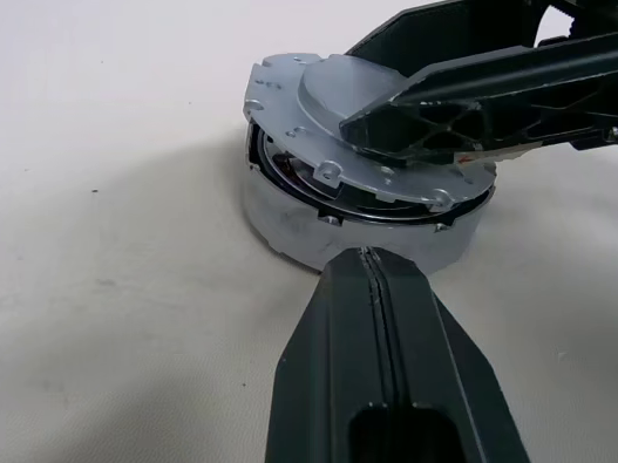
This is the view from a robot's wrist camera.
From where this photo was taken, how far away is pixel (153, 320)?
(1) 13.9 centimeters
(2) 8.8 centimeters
1
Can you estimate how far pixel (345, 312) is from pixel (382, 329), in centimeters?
0.6 centimeters.
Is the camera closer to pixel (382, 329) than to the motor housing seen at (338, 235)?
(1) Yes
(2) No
1
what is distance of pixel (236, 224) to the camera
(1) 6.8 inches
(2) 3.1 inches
1
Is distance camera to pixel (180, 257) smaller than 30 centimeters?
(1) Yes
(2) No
1
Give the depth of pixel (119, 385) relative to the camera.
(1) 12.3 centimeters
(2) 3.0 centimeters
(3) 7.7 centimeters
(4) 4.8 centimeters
1
